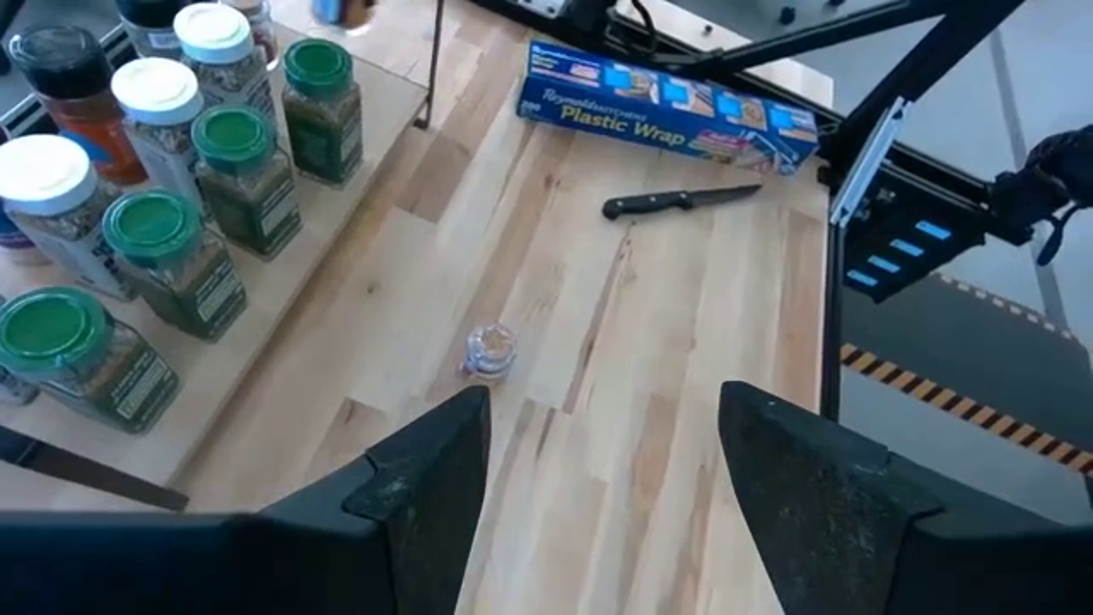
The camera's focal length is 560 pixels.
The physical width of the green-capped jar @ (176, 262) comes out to 2.3 inches.
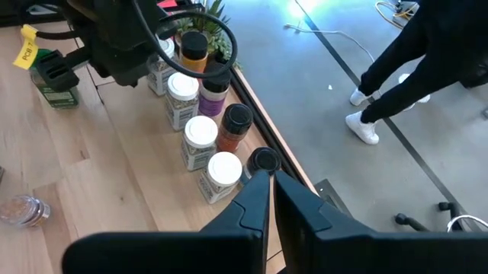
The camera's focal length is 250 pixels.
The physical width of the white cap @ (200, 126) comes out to 1.7 inches.
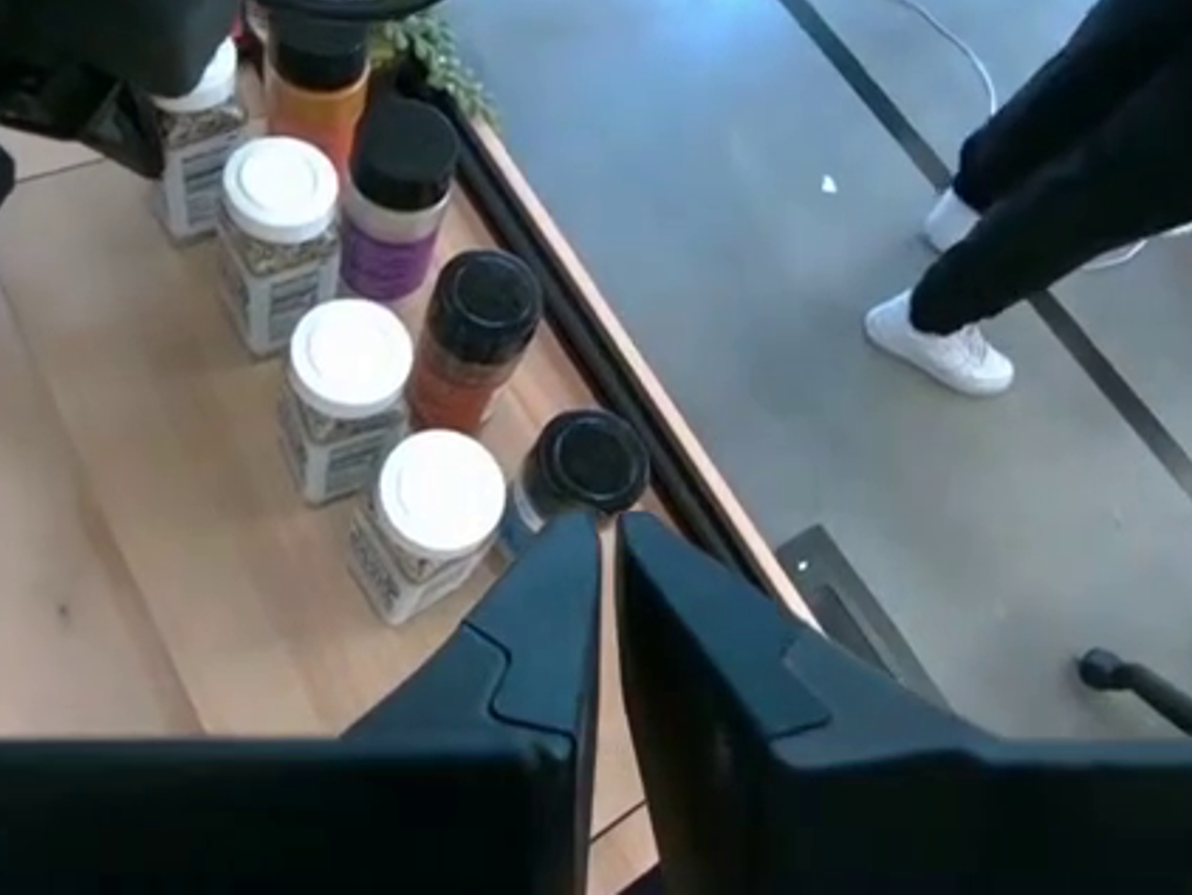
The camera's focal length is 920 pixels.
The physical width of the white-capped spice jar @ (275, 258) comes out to 1.9 inches.
